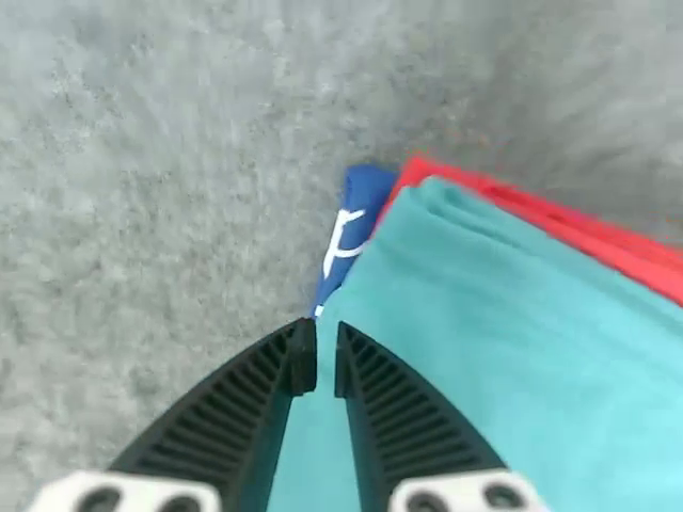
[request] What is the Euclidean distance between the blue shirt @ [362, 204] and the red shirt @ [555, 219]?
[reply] 6.4 cm
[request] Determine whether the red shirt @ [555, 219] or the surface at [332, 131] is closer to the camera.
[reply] The red shirt @ [555, 219]
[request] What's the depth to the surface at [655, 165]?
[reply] 19.9 cm
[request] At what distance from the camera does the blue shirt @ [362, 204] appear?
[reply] 17.3 cm
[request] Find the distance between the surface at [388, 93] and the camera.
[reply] 18.2 cm
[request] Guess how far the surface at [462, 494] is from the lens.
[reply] 7.3 cm
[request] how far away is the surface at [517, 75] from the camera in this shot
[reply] 18.6 cm
